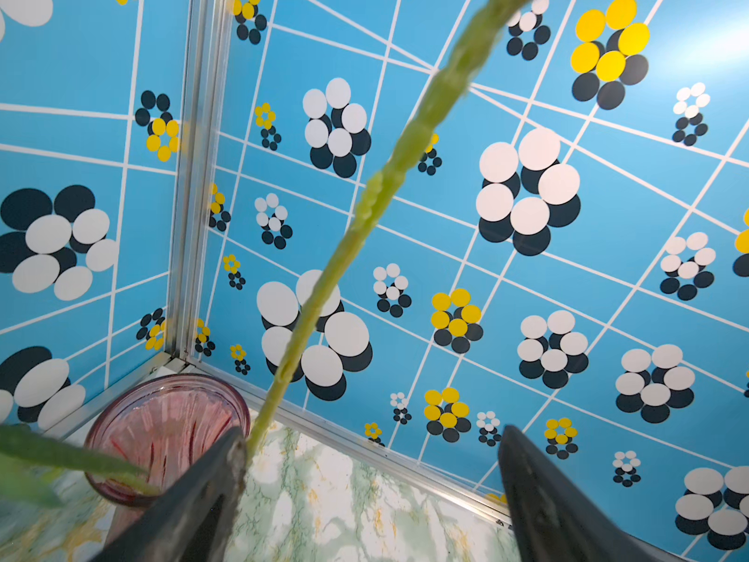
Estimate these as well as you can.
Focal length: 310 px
jaw tips to the ribbed pink vase @ (168,418) forward along the approach axis:
10.5 cm
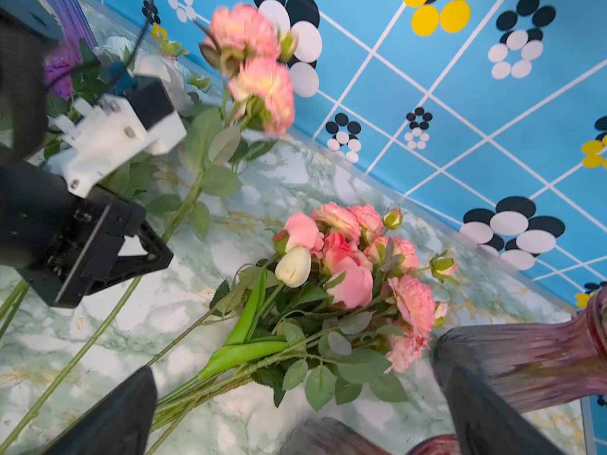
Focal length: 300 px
jaw tips to the vase @ (544,366) forward along the approach axis:
14.2 cm
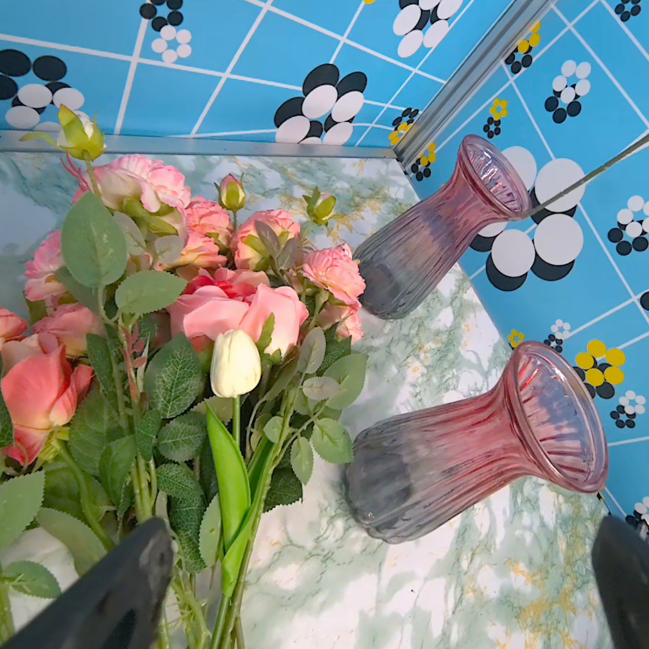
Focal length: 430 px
jaw tips to the ribbed pink vase @ (432,459) forward along the approach axis:
18.3 cm
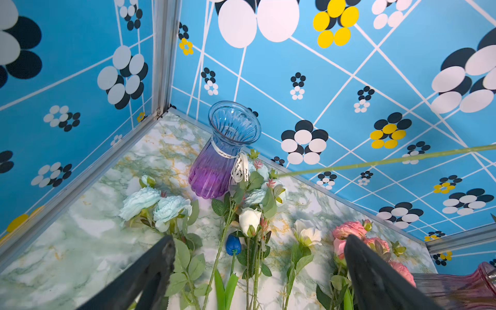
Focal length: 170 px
jaw tips to the stem @ (231,210) forward along the approach axis:
23.6 cm
